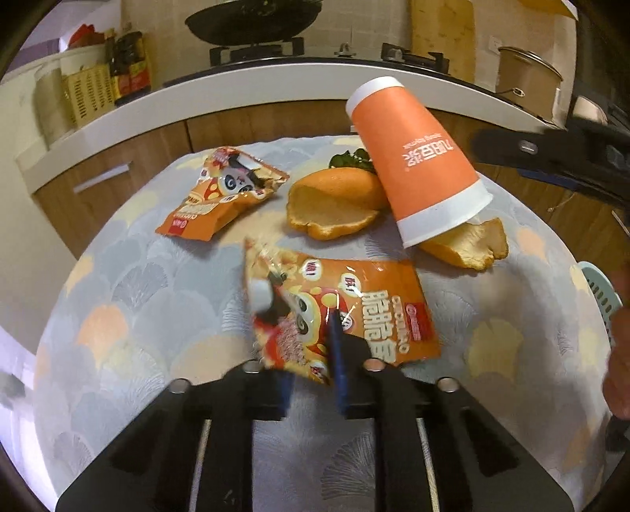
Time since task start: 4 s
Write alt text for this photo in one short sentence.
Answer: A gripper reaches toward a crumpled orange snack wrapper on a patterned table with orange peels and a paper cup.
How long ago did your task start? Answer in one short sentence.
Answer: The task started 4 seconds ago.
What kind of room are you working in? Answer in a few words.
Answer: A kitchen
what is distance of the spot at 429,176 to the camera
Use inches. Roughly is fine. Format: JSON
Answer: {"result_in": 5}
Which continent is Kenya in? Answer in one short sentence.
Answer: Kenya is in Africa.
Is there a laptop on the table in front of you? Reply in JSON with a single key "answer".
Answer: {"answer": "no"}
